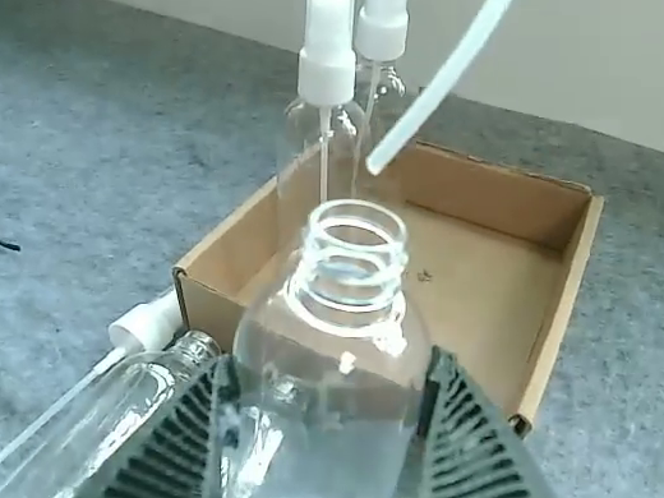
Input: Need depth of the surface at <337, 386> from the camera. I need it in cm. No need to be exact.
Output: About 12 cm.
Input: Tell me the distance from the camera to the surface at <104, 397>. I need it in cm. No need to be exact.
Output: About 24 cm.
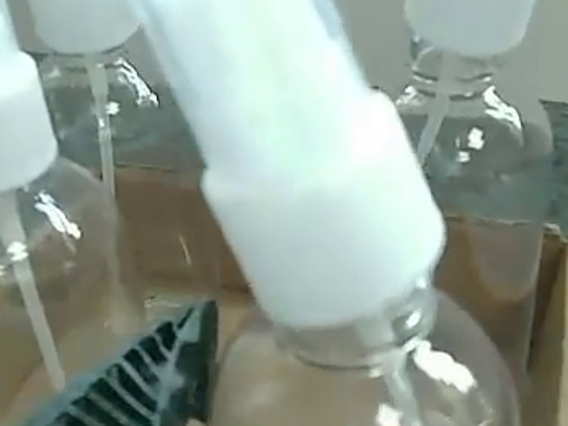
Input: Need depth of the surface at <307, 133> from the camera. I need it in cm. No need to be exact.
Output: About 8 cm.
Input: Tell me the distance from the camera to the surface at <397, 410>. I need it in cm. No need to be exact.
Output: About 9 cm.
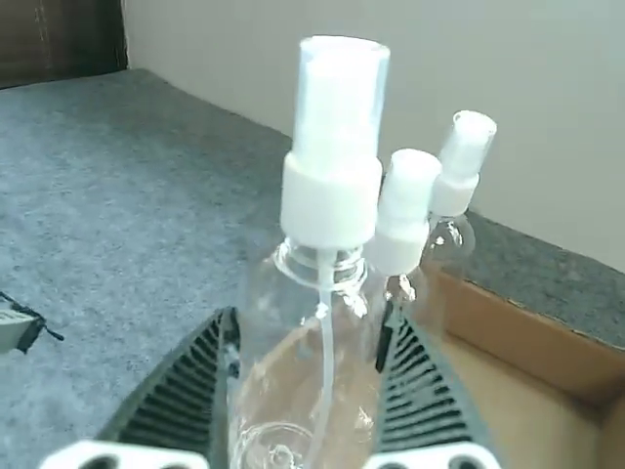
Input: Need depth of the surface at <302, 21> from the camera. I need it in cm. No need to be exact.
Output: About 44 cm.
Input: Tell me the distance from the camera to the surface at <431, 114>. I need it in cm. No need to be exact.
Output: About 39 cm.
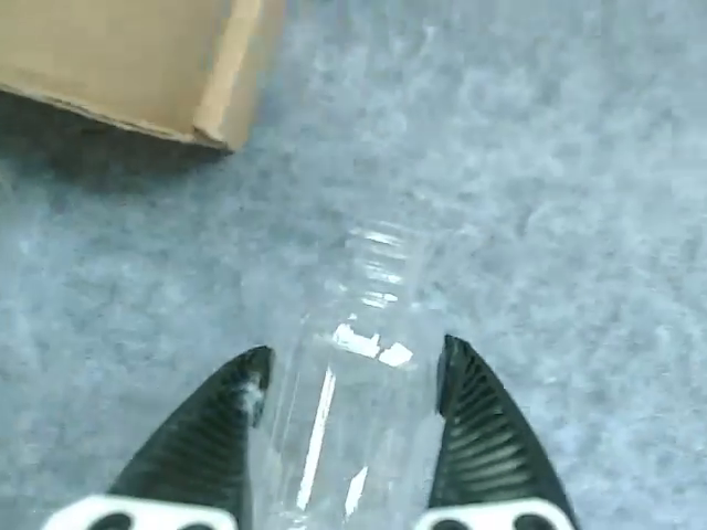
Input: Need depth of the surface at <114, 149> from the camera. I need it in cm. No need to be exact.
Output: About 15 cm.
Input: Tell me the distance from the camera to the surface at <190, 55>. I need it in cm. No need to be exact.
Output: About 14 cm.
